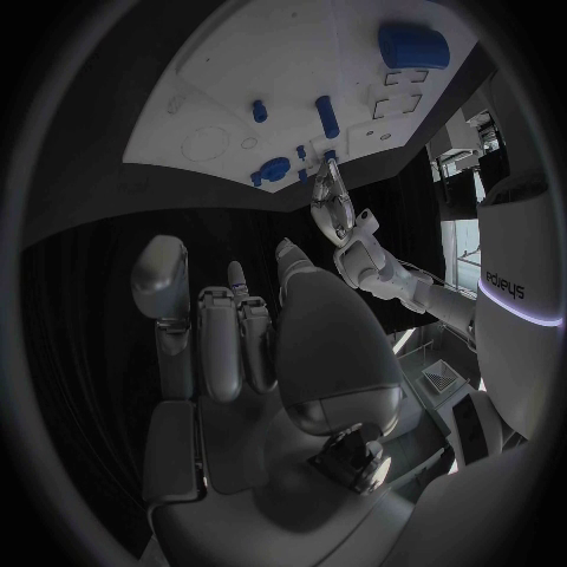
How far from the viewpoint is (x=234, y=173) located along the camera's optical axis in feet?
0.852

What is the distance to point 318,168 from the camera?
35.9cm

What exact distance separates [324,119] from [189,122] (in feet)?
0.461

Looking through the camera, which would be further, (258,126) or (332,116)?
(258,126)

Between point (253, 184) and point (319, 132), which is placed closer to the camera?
point (319, 132)

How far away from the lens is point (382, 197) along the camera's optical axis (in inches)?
47.01

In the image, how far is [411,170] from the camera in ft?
3.368

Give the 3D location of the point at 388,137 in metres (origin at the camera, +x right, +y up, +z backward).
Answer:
(0.217, 0.234, -0.222)

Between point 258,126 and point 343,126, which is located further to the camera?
point 343,126

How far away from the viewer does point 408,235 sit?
3.854ft

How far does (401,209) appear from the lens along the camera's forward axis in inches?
45.65

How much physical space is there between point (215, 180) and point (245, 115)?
16.4 cm

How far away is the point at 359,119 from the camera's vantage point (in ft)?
0.599

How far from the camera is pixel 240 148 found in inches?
7.70

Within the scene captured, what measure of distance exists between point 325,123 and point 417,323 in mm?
1704

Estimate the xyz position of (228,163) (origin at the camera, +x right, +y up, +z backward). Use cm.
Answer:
(-8.4, 15.6, -22.3)

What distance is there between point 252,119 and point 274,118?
0.086 feet

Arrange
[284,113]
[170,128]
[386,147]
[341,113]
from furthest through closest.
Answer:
[386,147] > [341,113] > [284,113] > [170,128]

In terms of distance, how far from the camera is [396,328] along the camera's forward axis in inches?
49.98

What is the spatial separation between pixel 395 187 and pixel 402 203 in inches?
5.49

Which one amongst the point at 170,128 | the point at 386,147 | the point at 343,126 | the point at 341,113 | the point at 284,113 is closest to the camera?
the point at 170,128

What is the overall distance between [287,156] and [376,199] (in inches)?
53.08

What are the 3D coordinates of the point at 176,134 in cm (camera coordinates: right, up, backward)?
(-11.2, 12.9, -11.9)
